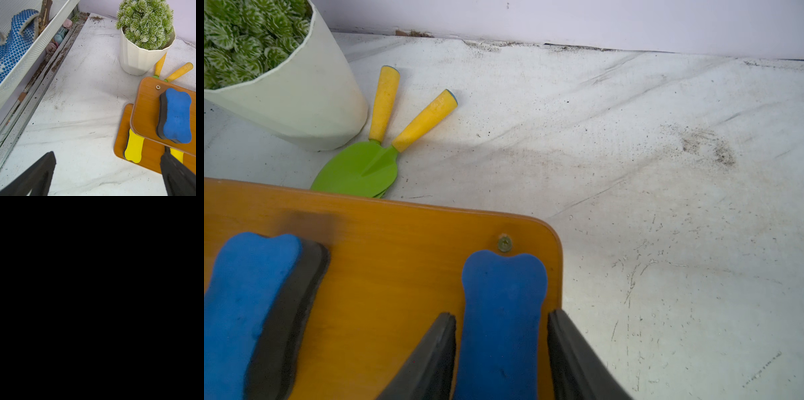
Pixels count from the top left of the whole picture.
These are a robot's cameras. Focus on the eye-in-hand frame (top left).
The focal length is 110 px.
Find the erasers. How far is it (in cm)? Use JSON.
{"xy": [175, 115], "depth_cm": 15.0}
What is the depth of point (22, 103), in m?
0.325
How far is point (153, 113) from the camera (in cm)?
17.0
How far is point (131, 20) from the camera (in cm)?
23.8
